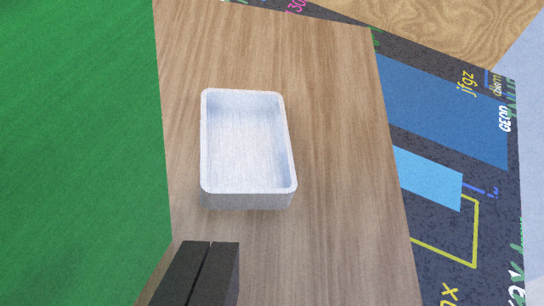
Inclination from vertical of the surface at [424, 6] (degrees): 0
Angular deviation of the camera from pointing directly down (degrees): 38
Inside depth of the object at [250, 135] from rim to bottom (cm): 1.8
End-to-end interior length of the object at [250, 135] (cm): 8.5
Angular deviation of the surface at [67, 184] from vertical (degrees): 0
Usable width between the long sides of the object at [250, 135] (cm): 5.5
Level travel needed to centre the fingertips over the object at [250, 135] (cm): 13.7
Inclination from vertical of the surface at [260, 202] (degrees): 0
